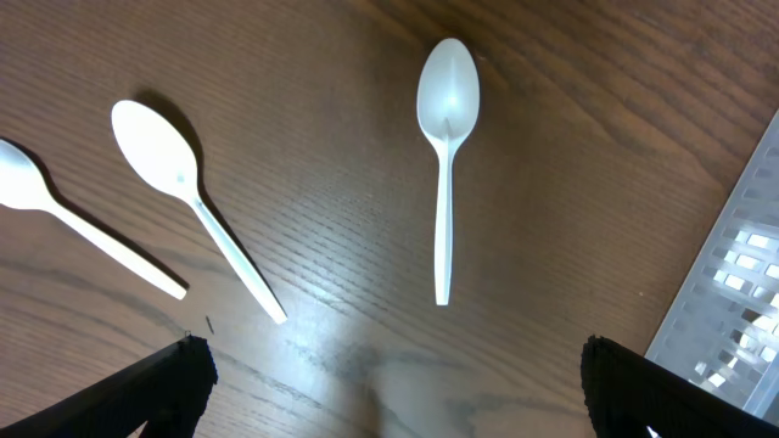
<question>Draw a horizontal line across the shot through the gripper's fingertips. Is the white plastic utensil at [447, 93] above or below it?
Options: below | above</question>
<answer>above</answer>
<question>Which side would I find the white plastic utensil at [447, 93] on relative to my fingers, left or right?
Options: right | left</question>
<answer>right</answer>
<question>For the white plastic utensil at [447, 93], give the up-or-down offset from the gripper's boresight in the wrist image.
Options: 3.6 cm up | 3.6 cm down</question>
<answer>3.6 cm up</answer>
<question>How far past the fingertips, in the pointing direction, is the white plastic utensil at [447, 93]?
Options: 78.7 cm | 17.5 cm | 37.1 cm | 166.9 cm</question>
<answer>17.5 cm</answer>
